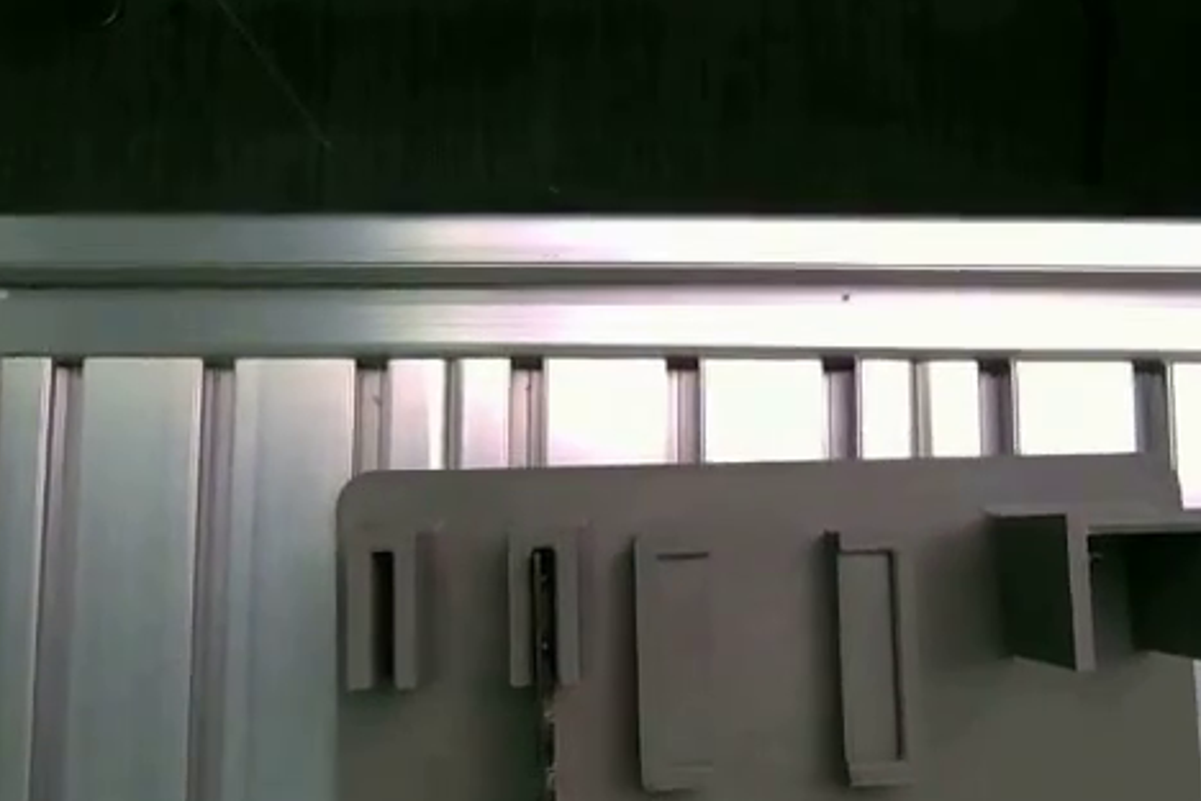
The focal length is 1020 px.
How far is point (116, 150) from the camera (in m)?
1.087
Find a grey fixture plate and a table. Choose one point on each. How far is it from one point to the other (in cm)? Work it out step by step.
Grey fixture plate: at (1002, 789), depth ≈ 24.2 cm
Table: at (80, 663), depth ≈ 24.9 cm
Offset in the image plane ≈ 22.7 cm
Depth offset = 24.9 − 24.2 = 0.7 cm
Straight-line distance = √(offset in the image plane² + depth offset²) = √(22.7² + 0.7²) = 22.7 cm
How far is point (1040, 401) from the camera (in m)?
0.256
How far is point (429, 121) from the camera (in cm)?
108.1
